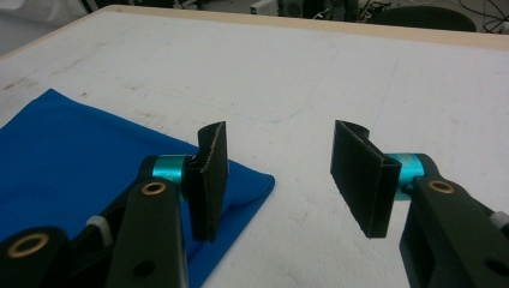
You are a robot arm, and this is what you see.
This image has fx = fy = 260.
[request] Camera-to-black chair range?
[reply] 0.845 meters
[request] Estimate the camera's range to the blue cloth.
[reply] 0.269 meters
